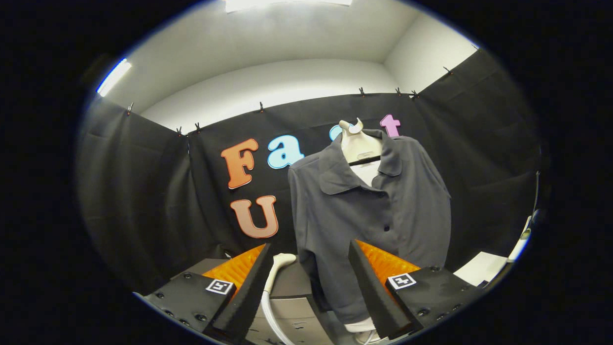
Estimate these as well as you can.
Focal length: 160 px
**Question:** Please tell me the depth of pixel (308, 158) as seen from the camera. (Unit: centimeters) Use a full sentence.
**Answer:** Seen from the camera, pixel (308, 158) lies at a depth of 42.2cm.

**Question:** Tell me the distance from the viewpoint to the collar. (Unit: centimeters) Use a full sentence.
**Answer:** Judging by eye, the collar is 36.7cm from the camera.

